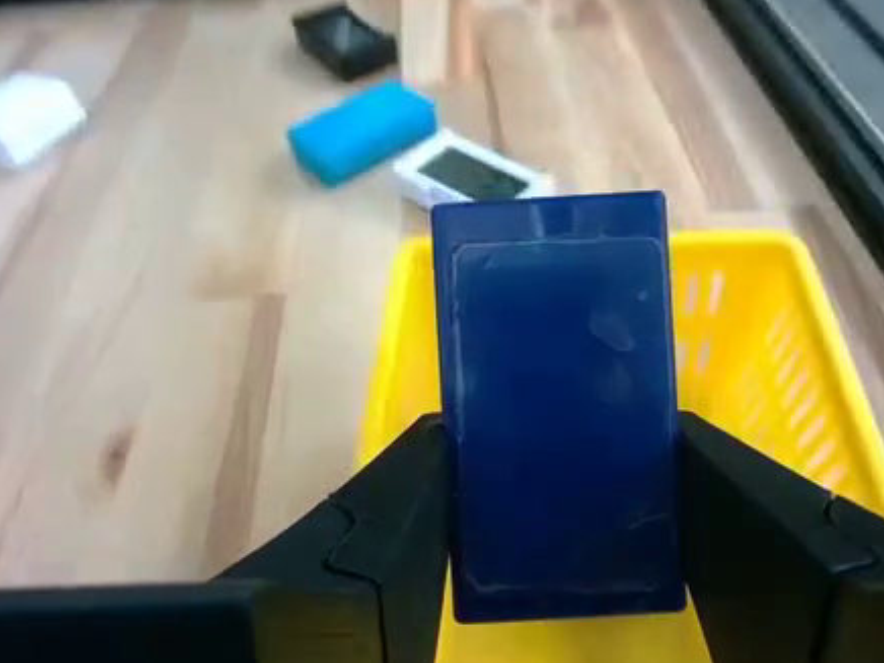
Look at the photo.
- Suppose the photo fades out column by column, beginning on the left. Is the yellow tray located at <769, 384> gone before the middle of the picture?
- no
- If this photo were flipped top-to-bottom, on which side would the yellow tray located at <769, 384> appear, left or right?
- right
